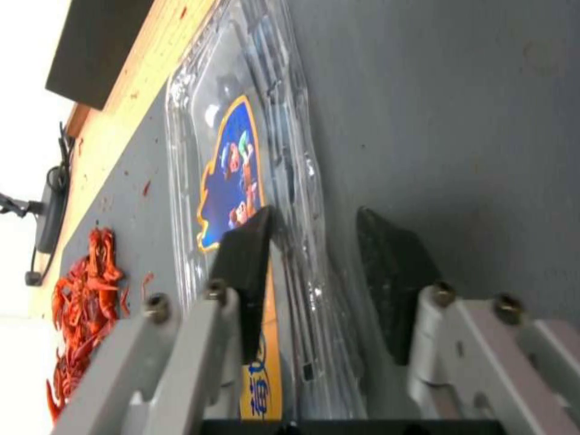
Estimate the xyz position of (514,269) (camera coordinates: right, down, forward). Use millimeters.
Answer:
(72, 13, 94)

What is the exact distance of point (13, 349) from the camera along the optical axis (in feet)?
1.443

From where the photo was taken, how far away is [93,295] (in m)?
0.318

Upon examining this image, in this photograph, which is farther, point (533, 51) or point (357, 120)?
point (357, 120)

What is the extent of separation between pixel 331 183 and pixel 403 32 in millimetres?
61

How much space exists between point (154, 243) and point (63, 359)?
0.162m

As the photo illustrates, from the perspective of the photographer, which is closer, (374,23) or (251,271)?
(251,271)

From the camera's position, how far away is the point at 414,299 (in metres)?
0.082

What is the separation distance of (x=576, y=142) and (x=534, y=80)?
2.0cm

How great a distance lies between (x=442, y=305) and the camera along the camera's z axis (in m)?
0.076

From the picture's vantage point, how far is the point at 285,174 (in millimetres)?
154

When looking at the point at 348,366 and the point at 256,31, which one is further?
the point at 256,31

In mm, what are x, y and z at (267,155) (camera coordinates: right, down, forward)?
(-12, -24, 152)

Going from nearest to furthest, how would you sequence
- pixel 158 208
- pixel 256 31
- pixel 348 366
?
pixel 348 366, pixel 256 31, pixel 158 208

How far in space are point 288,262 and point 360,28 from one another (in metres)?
0.099

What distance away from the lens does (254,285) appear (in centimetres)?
8.7

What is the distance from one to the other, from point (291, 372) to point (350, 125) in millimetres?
96

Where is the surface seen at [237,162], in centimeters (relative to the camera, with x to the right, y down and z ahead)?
(-3.0, -2.3, 16.5)

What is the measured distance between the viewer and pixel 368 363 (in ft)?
0.406

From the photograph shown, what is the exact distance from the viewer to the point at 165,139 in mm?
300

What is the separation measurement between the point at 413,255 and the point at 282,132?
3.40 inches

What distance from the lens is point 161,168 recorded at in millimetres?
296

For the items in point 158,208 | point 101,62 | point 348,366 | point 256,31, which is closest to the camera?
point 348,366
